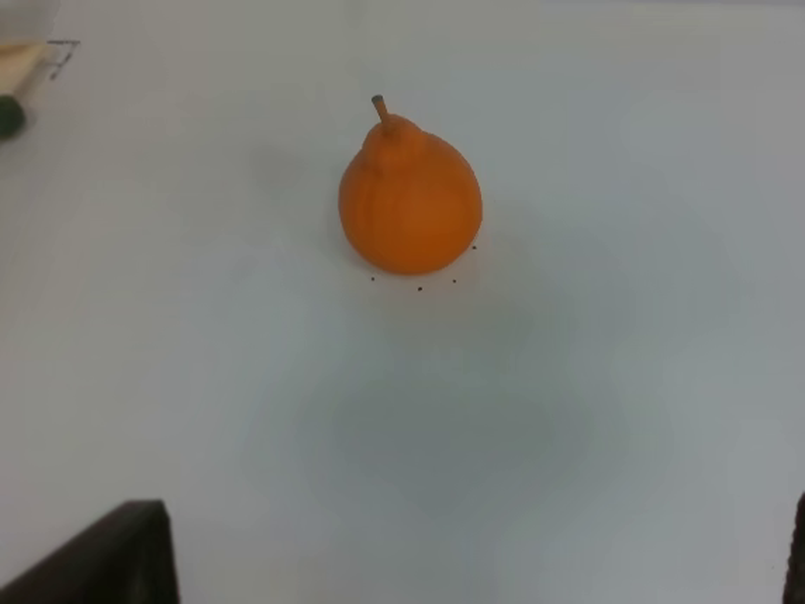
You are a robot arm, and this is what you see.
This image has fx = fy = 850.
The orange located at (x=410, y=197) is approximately 8.0 centimetres in width.
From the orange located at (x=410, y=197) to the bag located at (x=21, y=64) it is 33.0 centimetres.
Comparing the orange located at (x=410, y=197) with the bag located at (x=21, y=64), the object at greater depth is the bag.
